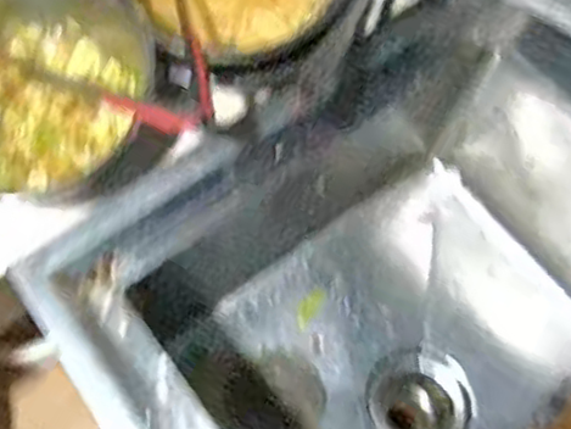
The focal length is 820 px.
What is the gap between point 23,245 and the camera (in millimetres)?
744

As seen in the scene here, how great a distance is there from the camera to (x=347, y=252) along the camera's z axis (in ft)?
3.352

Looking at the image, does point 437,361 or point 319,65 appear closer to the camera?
point 319,65

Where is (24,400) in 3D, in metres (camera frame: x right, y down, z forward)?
(-0.460, 0.327, 1.427)

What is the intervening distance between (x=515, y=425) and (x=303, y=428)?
0.241 m

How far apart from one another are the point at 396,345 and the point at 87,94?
1.538ft

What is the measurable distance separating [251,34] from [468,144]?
0.332 metres

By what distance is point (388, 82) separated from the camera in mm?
836

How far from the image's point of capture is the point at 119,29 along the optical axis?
0.826 m

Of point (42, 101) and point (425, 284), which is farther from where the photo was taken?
point (425, 284)

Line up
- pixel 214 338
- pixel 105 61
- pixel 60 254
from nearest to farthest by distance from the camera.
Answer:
pixel 60 254 → pixel 105 61 → pixel 214 338

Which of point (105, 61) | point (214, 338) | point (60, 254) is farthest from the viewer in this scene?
point (214, 338)

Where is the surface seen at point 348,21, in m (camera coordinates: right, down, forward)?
(0.058, -0.179, 0.762)

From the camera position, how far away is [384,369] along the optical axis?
39.19 inches

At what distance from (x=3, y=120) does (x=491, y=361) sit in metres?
0.635

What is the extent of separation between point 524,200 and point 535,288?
11.5 centimetres

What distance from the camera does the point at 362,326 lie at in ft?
3.294

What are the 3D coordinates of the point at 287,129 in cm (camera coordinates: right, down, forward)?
(0.1, -8.1, 78.4)

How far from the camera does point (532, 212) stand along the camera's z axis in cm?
98.6

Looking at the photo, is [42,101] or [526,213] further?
[526,213]

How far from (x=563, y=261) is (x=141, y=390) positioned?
1.776 feet

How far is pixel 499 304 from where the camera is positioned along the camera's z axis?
3.415 ft

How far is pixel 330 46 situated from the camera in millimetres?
764
